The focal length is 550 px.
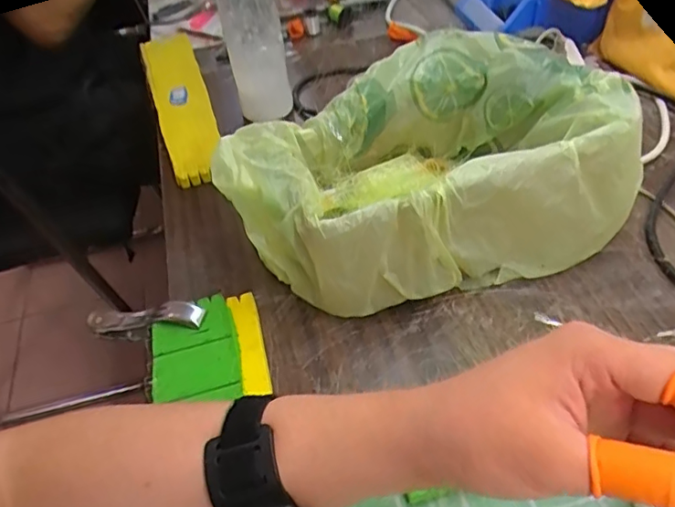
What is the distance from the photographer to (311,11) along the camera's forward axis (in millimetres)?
846

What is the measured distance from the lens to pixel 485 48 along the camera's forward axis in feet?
1.597

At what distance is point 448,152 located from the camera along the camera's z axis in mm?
522

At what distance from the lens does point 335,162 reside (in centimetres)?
47.6

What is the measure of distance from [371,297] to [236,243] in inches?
6.07

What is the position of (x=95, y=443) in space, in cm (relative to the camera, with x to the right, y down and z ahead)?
(-12.9, 10.1, 29.1)

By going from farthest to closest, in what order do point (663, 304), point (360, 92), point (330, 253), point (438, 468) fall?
1. point (360, 92)
2. point (663, 304)
3. point (330, 253)
4. point (438, 468)

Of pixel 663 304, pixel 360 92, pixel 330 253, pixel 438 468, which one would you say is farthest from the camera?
pixel 360 92

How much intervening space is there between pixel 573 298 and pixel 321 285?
20.3 cm

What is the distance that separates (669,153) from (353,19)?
521mm

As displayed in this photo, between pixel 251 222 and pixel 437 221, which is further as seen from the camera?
pixel 251 222

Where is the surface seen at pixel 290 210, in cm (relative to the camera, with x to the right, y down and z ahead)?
(-3.6, -3.2, 41.0)

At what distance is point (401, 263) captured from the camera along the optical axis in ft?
1.346

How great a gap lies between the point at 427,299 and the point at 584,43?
49.9 centimetres

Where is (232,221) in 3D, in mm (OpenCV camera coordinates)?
(-101, -31, 525)

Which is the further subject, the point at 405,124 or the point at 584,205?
the point at 405,124

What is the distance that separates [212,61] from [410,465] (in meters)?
0.725

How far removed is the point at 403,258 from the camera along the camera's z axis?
16.05 inches

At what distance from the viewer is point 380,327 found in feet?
1.423

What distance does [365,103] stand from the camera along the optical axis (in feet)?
1.562

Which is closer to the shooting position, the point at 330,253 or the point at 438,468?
the point at 438,468

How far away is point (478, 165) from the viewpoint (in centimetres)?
40.2

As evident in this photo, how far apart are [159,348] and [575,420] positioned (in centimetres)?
29.7
